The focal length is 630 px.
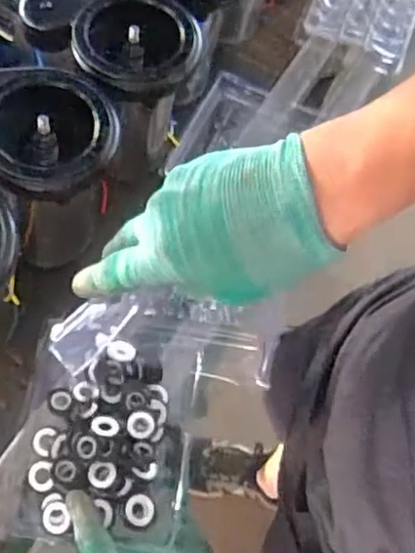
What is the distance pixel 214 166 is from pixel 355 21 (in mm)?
567

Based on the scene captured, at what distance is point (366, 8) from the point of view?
831mm

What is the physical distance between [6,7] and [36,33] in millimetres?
165

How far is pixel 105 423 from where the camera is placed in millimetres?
530

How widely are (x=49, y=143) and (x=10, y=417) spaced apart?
0.25 m

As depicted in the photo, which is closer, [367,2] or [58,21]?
[58,21]

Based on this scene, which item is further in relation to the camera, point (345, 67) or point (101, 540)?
point (345, 67)

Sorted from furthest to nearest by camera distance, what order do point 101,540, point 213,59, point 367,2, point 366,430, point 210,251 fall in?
1. point 367,2
2. point 213,59
3. point 101,540
4. point 366,430
5. point 210,251

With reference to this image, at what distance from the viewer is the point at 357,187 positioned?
33.8 cm

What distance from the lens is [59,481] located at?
0.52 metres

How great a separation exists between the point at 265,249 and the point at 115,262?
0.09 meters

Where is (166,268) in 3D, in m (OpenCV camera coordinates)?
(-0.023, -0.005, 0.341)

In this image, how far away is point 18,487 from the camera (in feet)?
1.82

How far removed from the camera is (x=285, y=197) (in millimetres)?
330

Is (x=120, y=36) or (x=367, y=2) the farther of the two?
(x=367, y=2)

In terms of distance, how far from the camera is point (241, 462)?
4.295ft

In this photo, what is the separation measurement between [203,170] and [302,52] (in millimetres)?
501

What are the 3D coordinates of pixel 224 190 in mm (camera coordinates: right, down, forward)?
(8, -47, 341)

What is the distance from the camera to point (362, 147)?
0.34 metres

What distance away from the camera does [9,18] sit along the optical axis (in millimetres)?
684

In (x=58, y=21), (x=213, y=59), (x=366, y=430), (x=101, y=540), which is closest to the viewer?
(x=366, y=430)

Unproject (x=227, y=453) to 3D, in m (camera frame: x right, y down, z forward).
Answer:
(0.032, 0.345, 1.313)

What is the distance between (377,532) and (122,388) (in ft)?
0.76
